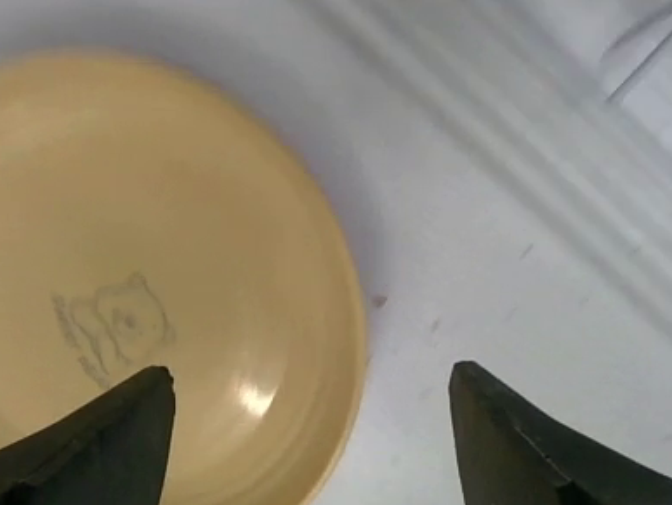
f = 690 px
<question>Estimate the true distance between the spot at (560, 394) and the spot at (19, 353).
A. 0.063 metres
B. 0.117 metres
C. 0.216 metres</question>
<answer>C. 0.216 metres</answer>
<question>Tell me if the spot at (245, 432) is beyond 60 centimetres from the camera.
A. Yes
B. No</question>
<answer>B. No</answer>
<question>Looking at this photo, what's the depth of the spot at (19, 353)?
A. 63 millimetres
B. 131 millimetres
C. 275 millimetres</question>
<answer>C. 275 millimetres</answer>
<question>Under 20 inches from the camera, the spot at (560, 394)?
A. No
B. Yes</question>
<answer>B. Yes</answer>
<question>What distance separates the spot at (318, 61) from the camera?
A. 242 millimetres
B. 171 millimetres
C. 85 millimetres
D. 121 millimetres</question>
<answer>A. 242 millimetres</answer>
